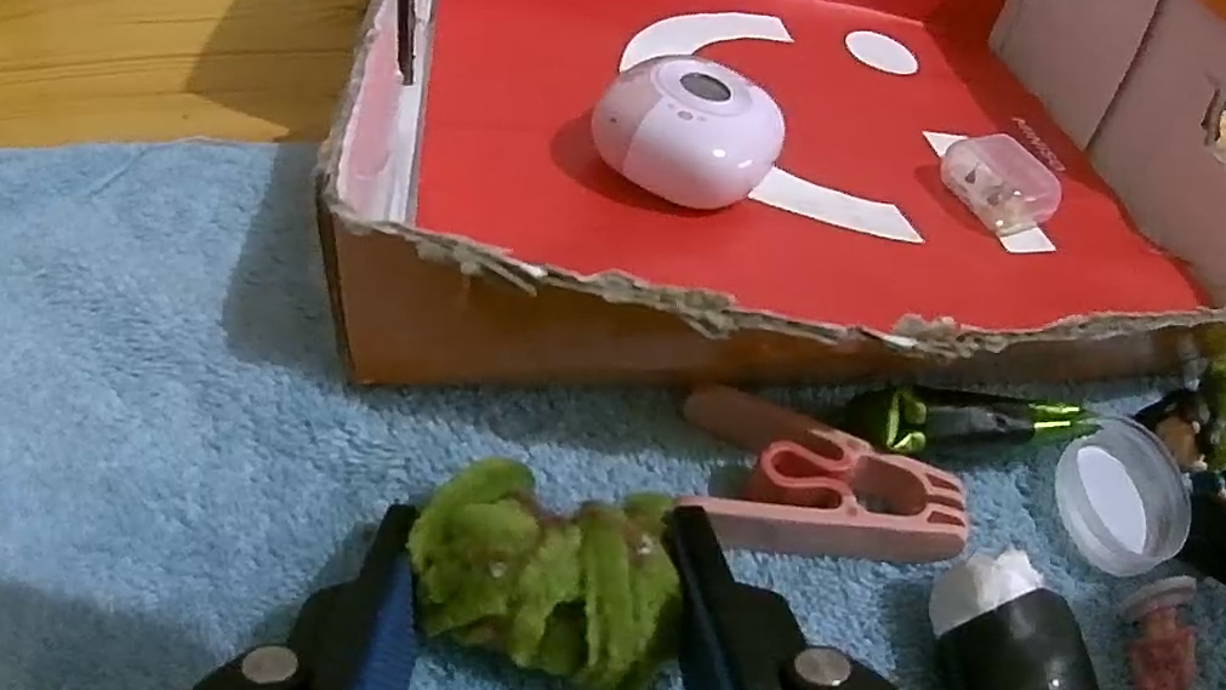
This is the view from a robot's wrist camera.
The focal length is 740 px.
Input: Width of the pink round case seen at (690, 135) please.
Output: 1.8 in
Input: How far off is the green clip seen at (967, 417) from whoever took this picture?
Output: 5.2 in
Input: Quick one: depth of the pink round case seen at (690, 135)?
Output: 6.6 in
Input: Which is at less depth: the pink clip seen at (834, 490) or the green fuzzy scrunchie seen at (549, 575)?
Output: The green fuzzy scrunchie
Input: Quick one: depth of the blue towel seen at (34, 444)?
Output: 5.0 in
